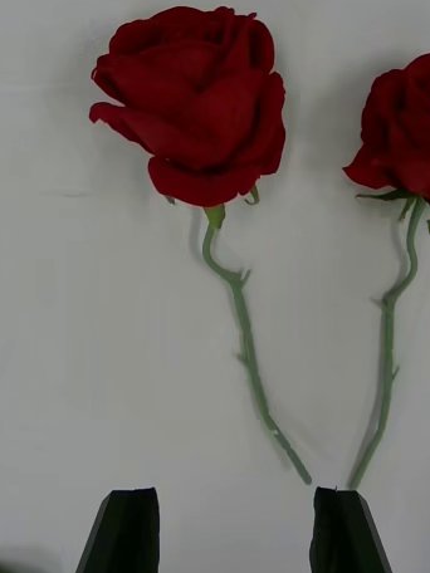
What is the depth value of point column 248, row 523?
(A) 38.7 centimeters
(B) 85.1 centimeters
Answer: A
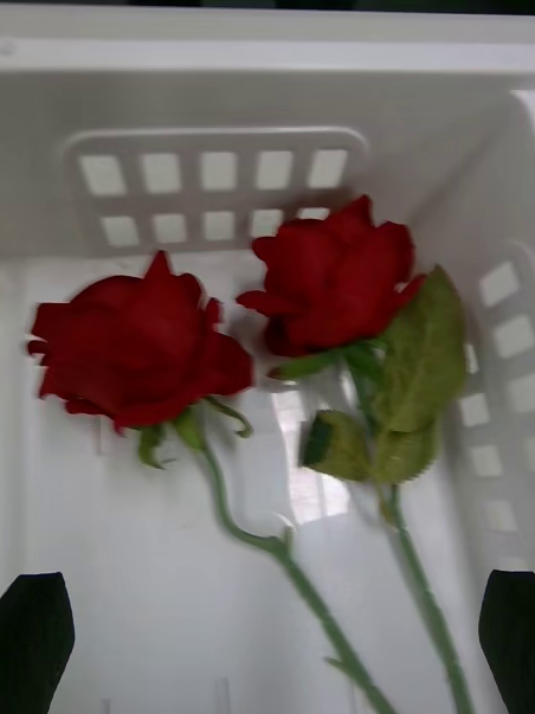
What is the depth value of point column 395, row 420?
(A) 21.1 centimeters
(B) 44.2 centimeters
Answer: A
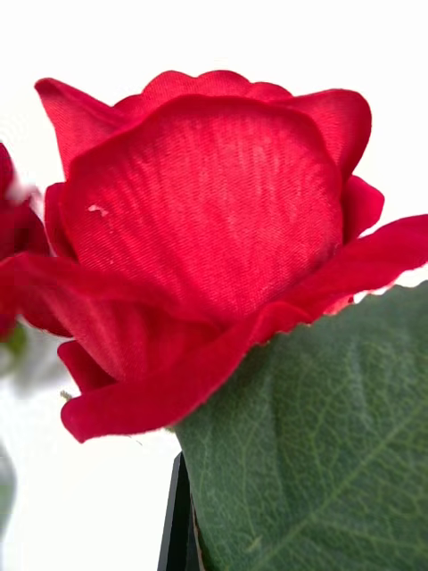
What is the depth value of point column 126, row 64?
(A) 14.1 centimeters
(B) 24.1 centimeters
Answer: A
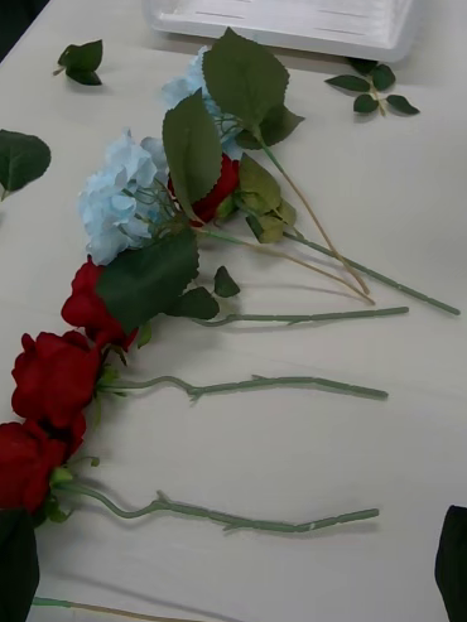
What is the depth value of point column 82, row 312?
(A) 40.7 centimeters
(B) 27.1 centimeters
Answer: A
